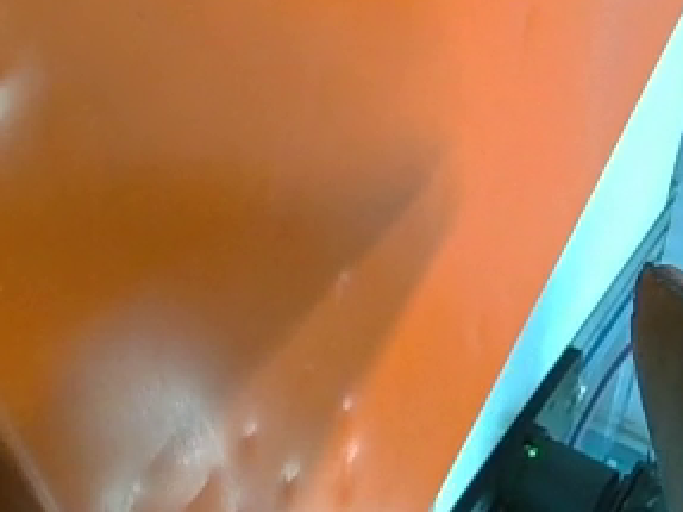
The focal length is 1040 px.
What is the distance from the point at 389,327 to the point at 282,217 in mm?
36

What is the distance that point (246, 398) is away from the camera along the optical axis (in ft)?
0.375

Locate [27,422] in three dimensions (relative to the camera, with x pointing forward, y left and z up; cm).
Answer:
(8.7, 2.6, -1.4)

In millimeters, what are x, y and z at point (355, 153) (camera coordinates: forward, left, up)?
(129, -2, 13)

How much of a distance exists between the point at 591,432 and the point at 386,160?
2.426 feet

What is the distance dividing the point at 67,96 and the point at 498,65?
9.9 centimetres

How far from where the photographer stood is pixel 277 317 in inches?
4.63

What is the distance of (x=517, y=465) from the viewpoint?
65.7 centimetres

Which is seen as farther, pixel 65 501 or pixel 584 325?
pixel 584 325

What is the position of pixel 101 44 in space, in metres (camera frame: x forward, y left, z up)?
(0.086, 0.020, 0.018)

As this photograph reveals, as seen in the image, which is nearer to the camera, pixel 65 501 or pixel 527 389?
pixel 65 501

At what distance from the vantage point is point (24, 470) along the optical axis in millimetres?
89

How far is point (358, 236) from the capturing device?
0.436 feet

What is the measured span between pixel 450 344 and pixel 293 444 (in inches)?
1.91

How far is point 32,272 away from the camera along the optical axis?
8.4 centimetres

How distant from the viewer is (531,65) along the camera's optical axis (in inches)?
7.20

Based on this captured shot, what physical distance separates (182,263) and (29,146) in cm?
2.4

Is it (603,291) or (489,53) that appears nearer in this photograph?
(489,53)

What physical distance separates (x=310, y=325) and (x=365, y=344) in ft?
0.055

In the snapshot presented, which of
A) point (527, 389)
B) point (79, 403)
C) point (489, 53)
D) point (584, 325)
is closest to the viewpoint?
point (79, 403)

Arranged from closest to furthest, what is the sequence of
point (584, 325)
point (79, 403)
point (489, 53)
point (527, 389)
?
point (79, 403), point (489, 53), point (527, 389), point (584, 325)

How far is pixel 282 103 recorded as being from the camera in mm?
112

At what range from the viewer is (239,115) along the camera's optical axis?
10.5 cm
